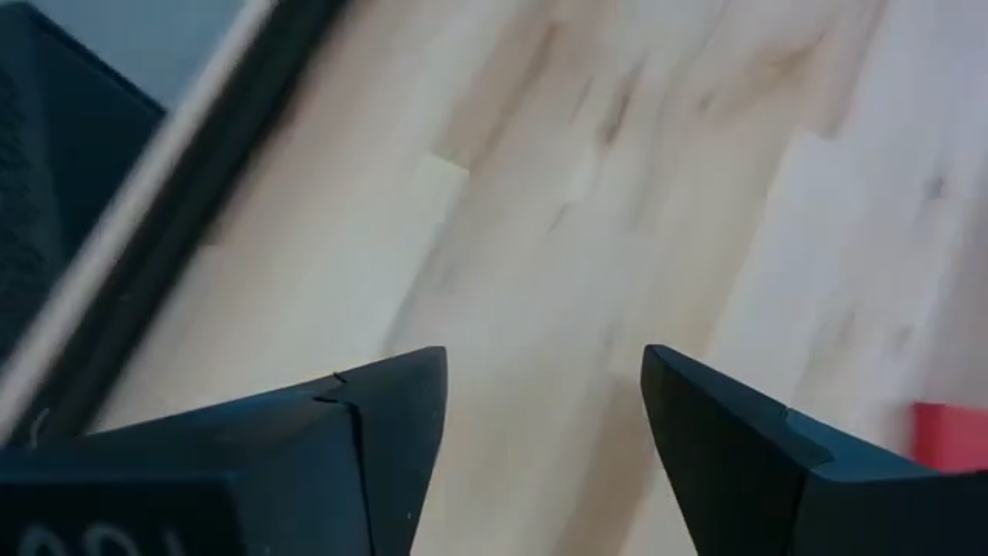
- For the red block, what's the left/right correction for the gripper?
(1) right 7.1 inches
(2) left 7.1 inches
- 1
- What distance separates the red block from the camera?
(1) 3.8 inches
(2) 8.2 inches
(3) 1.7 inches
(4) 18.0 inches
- 2
